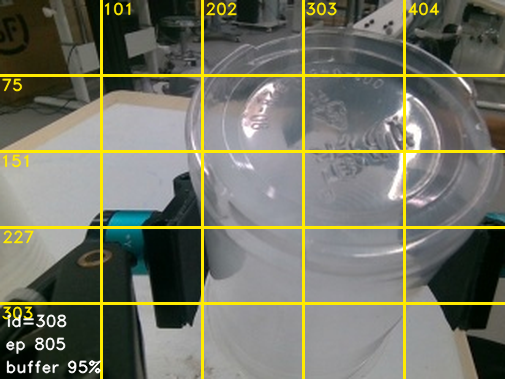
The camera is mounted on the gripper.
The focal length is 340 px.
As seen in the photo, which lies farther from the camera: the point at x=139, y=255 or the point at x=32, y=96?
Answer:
the point at x=32, y=96
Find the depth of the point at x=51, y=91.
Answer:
7.8 feet
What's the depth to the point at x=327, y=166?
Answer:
0.2 feet
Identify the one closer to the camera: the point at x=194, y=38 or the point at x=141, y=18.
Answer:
the point at x=141, y=18
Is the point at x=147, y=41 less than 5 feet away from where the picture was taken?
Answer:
no
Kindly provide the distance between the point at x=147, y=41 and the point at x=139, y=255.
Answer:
9.0 feet
